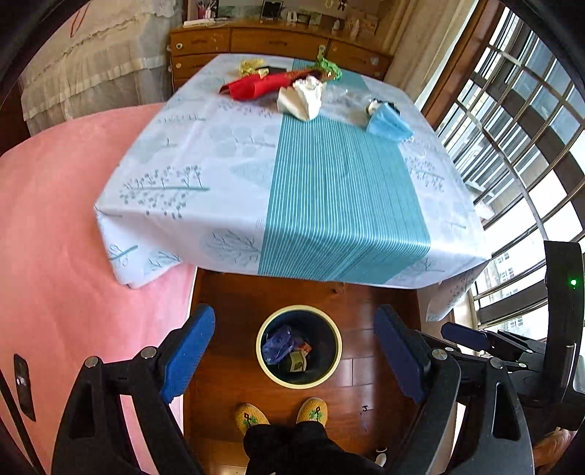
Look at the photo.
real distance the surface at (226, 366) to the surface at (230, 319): 0.182 m.
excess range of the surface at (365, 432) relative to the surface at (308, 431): 0.131 m.
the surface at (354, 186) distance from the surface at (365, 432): 0.964 m.
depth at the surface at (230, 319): 0.801 m.
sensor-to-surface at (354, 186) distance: 0.300 m.
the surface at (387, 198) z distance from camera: 0.303 m.
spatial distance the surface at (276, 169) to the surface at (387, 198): 0.164 m.
